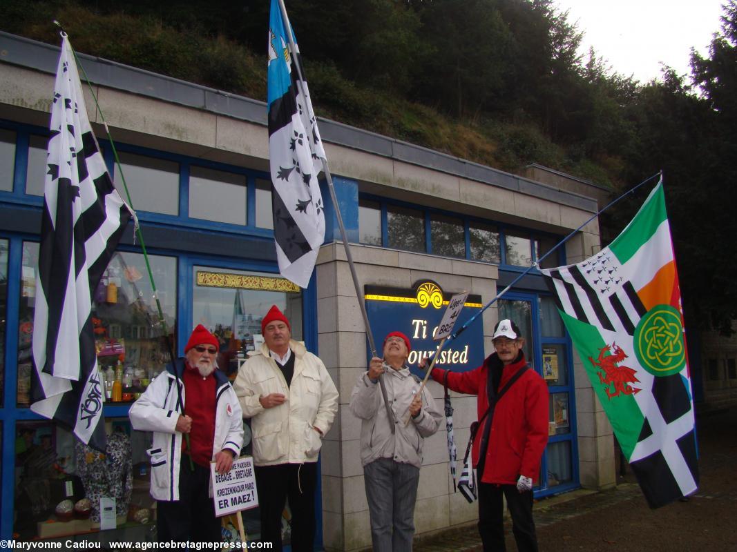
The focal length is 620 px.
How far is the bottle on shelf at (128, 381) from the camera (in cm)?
516.0
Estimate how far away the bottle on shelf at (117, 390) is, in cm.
507.4
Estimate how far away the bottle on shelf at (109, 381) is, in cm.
505.5
